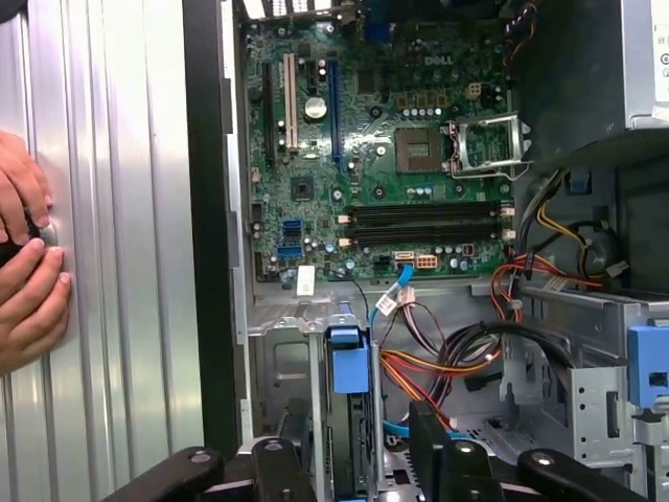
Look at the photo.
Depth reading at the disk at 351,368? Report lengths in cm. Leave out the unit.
24.8
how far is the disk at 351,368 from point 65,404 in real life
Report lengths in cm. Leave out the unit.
32.8
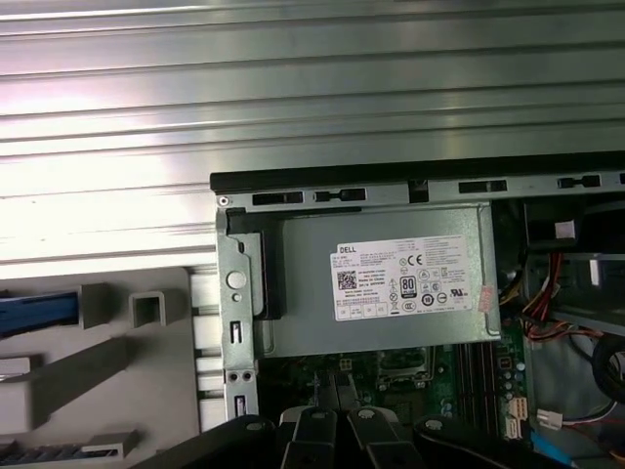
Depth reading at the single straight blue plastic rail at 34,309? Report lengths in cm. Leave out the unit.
27.7
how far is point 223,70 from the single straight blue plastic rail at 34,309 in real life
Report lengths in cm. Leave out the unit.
26.6
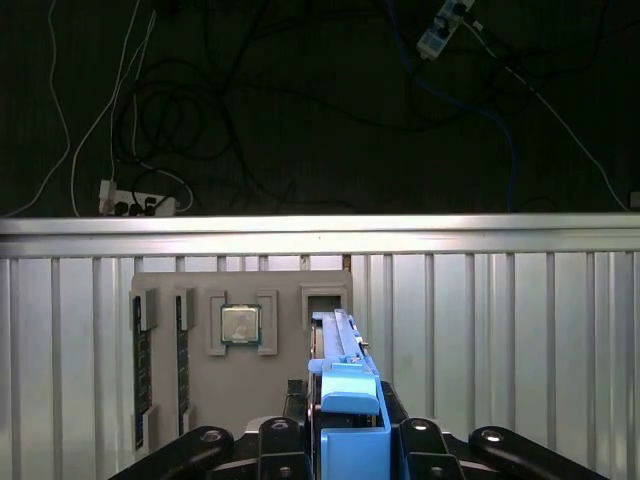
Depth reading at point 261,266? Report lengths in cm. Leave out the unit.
38.0
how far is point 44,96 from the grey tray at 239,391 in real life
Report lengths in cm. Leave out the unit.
130.5
